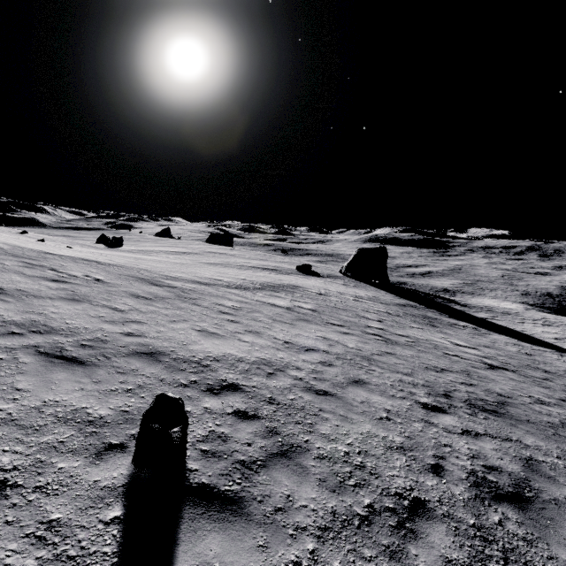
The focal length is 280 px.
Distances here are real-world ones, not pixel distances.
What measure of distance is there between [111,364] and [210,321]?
4.62 m

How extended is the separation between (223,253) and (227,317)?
164ft

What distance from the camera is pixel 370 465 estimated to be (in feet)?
17.3

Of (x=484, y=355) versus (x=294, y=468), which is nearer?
(x=294, y=468)

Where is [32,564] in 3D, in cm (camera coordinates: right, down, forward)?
(-240, 269, 271)

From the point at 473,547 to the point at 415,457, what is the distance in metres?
1.66

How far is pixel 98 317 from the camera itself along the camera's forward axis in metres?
8.40

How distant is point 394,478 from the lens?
511 centimetres

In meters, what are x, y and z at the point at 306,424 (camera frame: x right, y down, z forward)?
(0.49, 2.99, 5.97)

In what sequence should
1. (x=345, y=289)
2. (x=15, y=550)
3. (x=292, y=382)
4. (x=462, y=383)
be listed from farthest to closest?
(x=345, y=289)
(x=462, y=383)
(x=292, y=382)
(x=15, y=550)

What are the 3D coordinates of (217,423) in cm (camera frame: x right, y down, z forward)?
(-124, 266, 538)

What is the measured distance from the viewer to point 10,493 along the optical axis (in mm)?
3238

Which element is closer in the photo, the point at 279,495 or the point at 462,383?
the point at 279,495

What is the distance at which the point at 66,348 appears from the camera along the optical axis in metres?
6.33

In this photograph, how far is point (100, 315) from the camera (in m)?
8.55

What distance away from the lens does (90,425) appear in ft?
14.7

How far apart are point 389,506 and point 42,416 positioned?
5.62 meters

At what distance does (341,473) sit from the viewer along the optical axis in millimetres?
4930

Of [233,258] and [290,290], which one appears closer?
[290,290]

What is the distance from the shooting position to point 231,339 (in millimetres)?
9445

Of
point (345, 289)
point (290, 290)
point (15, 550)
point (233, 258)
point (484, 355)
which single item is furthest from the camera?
point (233, 258)

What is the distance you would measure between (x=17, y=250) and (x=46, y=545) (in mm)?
16165

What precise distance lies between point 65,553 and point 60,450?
145 centimetres
